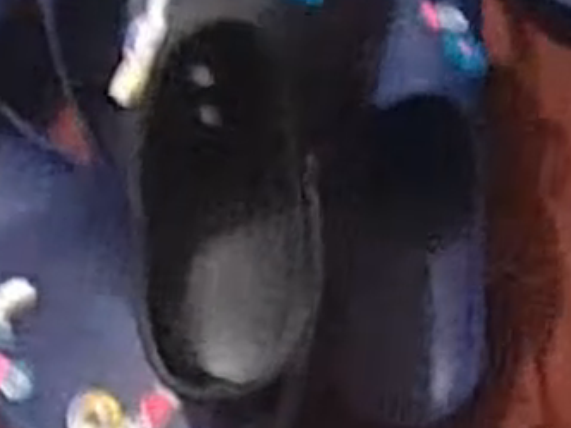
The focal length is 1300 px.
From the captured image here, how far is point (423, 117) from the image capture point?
63.1cm

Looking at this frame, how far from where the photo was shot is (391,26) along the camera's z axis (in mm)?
641

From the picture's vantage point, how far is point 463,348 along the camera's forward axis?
2.084ft

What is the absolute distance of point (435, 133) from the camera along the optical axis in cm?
63.1

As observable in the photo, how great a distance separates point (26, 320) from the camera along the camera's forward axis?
63.1 centimetres

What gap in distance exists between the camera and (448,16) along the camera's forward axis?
2.108 feet

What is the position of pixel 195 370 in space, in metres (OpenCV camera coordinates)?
(-0.037, 0.066, 0.572)

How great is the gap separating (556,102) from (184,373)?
30.6 centimetres

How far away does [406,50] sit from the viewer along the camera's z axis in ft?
2.080

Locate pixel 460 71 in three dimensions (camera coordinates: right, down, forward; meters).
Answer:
(0.084, -0.069, 0.625)

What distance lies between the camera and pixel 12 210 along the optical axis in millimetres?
688

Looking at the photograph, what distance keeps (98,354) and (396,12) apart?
21.6 centimetres

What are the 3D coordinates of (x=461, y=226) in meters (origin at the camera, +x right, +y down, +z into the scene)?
(0.086, 0.006, 0.634)

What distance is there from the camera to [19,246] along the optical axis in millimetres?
657
